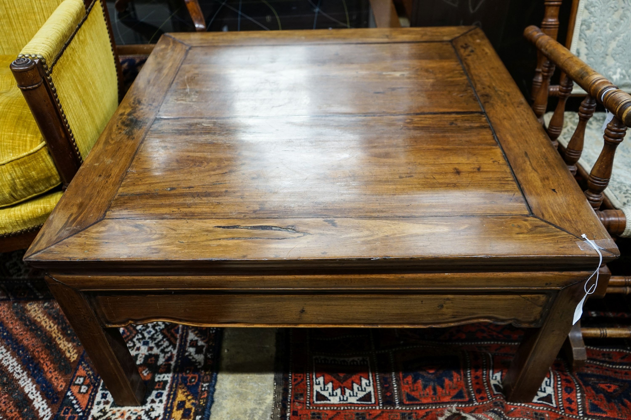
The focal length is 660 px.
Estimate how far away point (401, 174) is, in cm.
116.4
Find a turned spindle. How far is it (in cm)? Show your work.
Position in the image: (604, 163)
Edge pixels: (592, 207), (617, 118)
Size in the image = √((617 - 592)² + (207 - 118)²) = 92 px
Real size ≈ 16.3 cm
Depth = focal length × real size / size in the image = 660 × 16.3 / 92 = 116.9 cm
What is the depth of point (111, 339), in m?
1.188
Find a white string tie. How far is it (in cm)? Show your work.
Position in the image: (587, 281)
Edge pixels: (575, 323), (595, 243)
Size in the image = √((595 - 575)² + (323 - 243)²) = 82 px
Real size ≈ 13.7 cm
Depth = focal length × real size / size in the image = 660 × 13.7 / 82 = 110.3 cm
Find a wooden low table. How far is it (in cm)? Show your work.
Position in the image: (320, 194)
Edge pixels: (60, 203), (581, 194)
Size in the image = √((581 - 60)² + (203 - 194)²) = 521 px
Real size ≈ 89.8 cm
Depth = focal length × real size / size in the image = 660 × 89.8 / 521 = 113.8 cm
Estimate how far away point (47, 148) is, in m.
1.327
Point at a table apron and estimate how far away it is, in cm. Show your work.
Position in the image: (322, 309)
Edge pixels: (92, 306), (546, 309)
Size in the image = √((546 - 92)² + (309 - 306)²) = 454 px
Real size ≈ 76.8 cm
Depth = focal length × real size / size in the image = 660 × 76.8 / 454 = 111.6 cm
